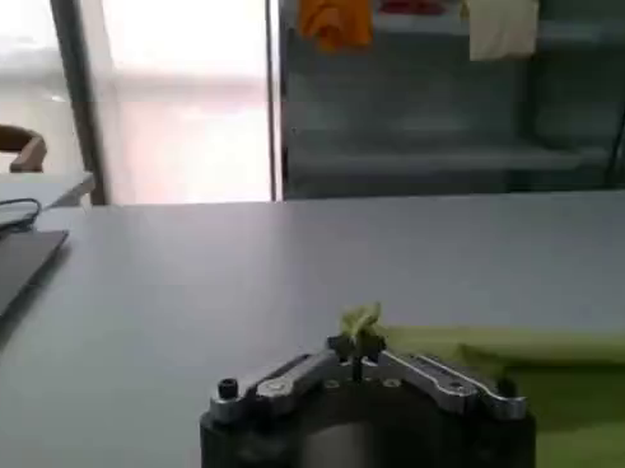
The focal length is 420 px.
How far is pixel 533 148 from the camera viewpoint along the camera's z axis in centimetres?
136.1

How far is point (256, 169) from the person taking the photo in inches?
67.78

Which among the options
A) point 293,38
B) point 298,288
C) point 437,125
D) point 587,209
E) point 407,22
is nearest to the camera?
point 298,288

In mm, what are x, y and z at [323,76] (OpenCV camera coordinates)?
(40, -529, 1419)

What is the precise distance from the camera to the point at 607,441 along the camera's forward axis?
206mm

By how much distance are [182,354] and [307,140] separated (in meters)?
1.13

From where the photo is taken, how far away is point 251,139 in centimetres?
167.3

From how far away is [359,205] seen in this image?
60.6cm

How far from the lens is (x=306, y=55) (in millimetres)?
1388

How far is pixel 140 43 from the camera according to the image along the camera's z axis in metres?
1.53

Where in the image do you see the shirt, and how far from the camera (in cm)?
(582, 361), 26.8 cm

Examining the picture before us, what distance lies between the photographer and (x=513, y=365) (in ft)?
0.85

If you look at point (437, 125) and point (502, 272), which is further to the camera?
point (437, 125)

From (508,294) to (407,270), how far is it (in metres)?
0.09

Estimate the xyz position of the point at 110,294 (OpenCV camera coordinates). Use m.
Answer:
(-0.176, 0.053, 0.371)

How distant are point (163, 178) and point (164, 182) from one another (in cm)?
1.6

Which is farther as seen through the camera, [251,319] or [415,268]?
[415,268]

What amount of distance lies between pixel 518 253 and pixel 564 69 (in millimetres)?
1281
